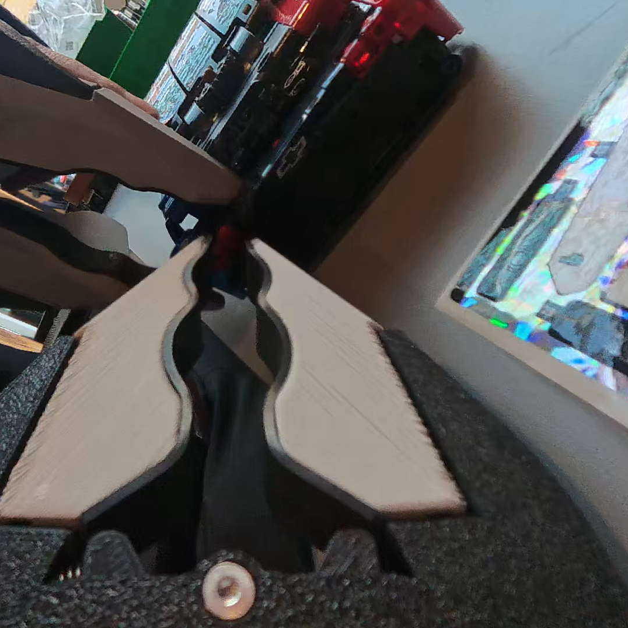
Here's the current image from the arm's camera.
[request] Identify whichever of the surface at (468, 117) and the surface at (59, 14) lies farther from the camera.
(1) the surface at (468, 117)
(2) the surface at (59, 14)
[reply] 2
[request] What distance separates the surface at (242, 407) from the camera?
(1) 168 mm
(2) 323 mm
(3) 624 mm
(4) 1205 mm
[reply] 1
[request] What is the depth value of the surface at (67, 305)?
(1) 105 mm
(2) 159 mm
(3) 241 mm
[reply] 2
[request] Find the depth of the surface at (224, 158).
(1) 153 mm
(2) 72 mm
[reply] 1
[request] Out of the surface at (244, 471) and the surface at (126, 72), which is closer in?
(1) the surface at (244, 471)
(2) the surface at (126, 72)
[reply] 1
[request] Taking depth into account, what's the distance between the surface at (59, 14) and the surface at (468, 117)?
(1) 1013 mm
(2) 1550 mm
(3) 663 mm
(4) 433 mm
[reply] 1
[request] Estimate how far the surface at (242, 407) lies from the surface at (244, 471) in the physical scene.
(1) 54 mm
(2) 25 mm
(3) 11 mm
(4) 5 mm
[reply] 2
